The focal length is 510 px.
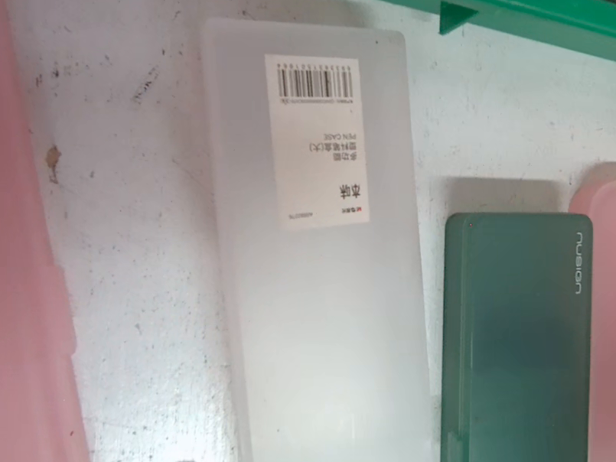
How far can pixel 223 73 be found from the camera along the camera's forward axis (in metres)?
0.175

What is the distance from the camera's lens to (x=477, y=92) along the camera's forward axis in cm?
22.4

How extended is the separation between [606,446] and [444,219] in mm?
142

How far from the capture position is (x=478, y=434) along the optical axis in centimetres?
21.0

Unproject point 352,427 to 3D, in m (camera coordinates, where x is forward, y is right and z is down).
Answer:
(0.194, 0.018, 0.067)

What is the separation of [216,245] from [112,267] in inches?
1.27

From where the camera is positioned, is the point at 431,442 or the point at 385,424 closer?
the point at 385,424

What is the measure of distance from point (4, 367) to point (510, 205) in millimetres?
194

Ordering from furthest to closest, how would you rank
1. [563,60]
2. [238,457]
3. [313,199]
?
[563,60] → [238,457] → [313,199]

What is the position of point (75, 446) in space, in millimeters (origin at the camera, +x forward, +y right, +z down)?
(189, -68, 62)

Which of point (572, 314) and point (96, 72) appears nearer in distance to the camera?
point (96, 72)

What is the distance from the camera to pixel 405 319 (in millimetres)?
197

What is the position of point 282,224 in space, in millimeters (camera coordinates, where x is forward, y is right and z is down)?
(181, -6, -2)

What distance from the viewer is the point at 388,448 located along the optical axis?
0.199 meters

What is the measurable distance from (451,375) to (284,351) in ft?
0.252

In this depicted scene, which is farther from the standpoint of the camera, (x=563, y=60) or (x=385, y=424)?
(x=563, y=60)

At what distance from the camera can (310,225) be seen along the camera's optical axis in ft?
0.601

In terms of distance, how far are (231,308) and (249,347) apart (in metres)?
0.014

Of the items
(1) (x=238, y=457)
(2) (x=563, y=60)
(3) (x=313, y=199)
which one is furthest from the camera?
(2) (x=563, y=60)

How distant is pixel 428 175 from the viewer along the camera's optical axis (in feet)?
0.724

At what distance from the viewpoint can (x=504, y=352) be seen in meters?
0.211

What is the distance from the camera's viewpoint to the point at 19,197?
17.9 cm

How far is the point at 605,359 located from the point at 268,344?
171 millimetres
